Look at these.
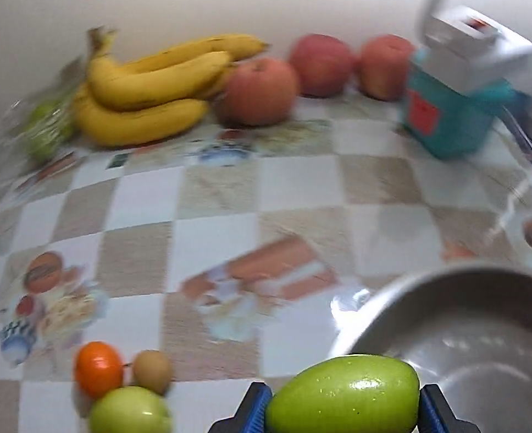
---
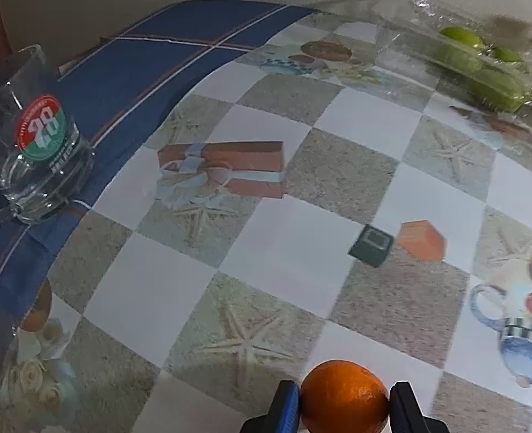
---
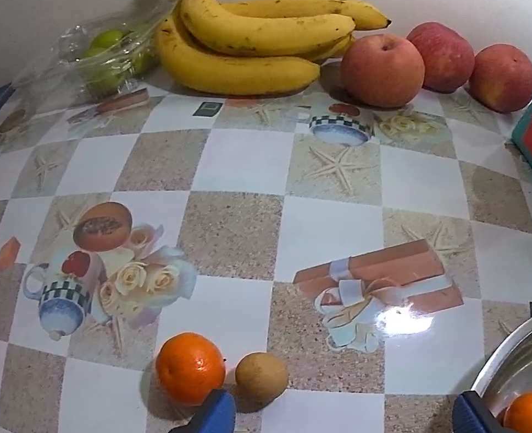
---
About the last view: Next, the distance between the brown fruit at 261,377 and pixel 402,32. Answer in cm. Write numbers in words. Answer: Thirty-seven centimetres
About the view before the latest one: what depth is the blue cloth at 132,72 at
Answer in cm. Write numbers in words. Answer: Thirty-four centimetres
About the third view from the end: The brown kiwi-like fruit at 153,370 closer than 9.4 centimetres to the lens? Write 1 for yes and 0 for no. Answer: 0
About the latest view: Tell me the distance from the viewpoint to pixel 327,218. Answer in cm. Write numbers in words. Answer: Twenty-two centimetres
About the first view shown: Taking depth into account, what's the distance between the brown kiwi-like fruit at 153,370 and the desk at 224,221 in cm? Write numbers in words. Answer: Twelve centimetres
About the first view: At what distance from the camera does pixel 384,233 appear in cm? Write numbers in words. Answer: Twenty-four centimetres
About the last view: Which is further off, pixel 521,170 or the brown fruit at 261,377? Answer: Pixel 521,170
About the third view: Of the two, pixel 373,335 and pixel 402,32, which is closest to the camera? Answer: Pixel 373,335
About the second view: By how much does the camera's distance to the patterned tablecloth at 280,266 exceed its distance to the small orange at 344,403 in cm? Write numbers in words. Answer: Nine centimetres
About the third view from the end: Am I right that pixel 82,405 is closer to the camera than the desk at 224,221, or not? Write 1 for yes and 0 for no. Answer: 1
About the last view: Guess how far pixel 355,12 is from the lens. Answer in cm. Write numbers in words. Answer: Twenty-eight centimetres
